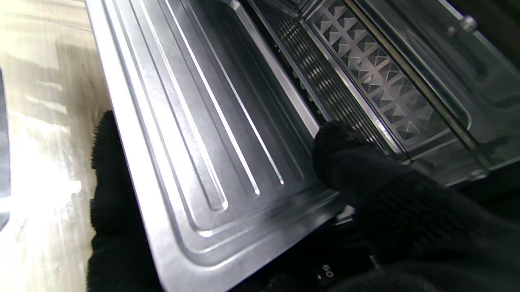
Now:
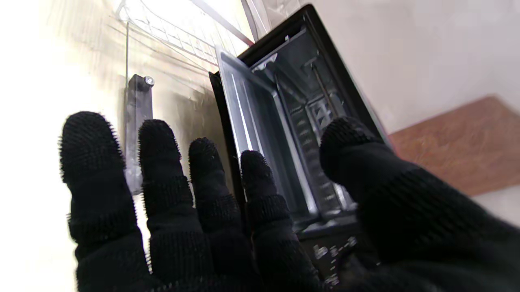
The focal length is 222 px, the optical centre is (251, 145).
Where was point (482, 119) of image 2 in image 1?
out of view
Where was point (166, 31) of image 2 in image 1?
out of view
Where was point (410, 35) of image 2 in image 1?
out of view
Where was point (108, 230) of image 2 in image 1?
on the gripper
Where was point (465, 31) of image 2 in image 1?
out of view
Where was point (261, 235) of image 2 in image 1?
on the gripper
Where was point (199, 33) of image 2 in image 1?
out of view
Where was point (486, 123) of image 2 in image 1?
out of view
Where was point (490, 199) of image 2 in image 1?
out of view
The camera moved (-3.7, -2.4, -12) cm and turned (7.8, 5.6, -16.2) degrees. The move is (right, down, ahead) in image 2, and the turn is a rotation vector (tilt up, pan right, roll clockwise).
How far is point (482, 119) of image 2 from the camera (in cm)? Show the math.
Match in image 1: out of view, so can't triangulate
Estimated depth ~ 37.7 cm
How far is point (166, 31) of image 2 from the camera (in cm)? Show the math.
Match in image 1: out of view, so can't triangulate
Estimated depth ~ 32.2 cm
